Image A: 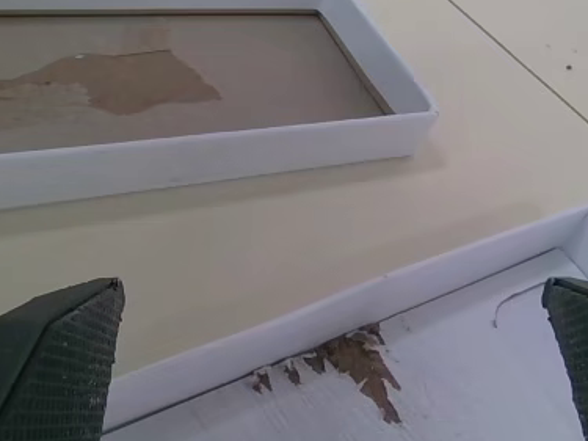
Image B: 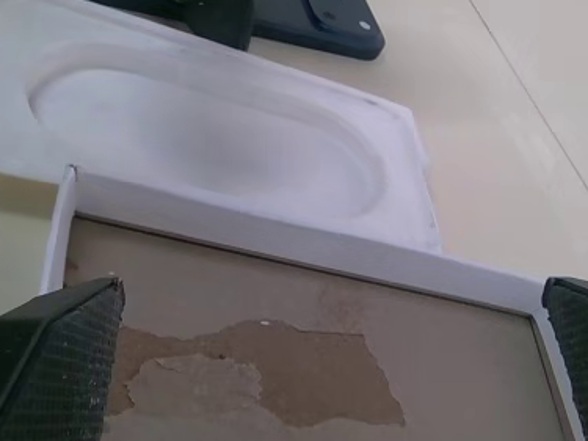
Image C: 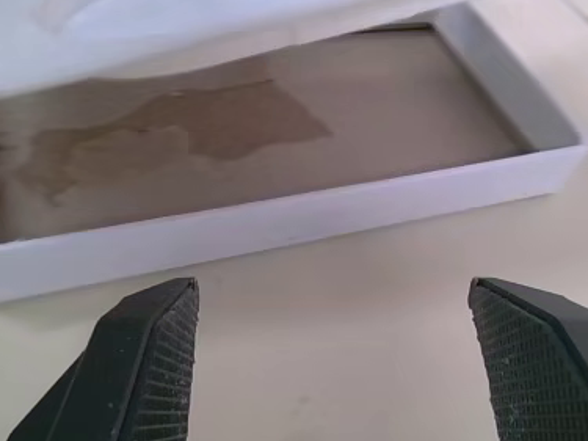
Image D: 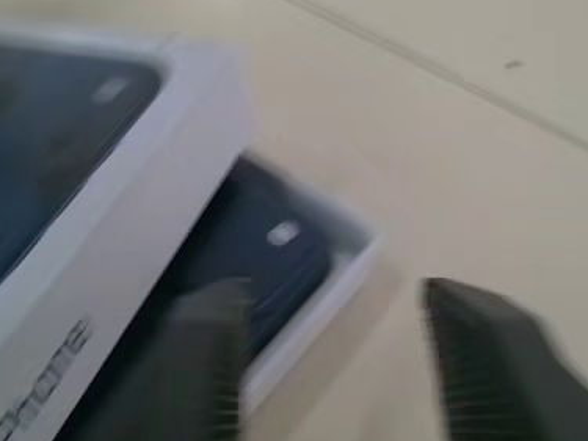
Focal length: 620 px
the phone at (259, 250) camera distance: 14.2 centimeters
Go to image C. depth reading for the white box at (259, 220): 18.1 centimeters
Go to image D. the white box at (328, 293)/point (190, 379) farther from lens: the white box at (328, 293)
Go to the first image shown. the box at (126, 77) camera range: 25.8 centimeters
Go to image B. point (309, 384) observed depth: 19.1 centimeters
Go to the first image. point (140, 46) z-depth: 27.3 centimeters
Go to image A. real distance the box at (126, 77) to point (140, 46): 2.3 centimeters
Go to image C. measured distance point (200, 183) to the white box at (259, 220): 3.5 centimeters
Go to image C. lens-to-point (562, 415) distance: 7.0 centimeters
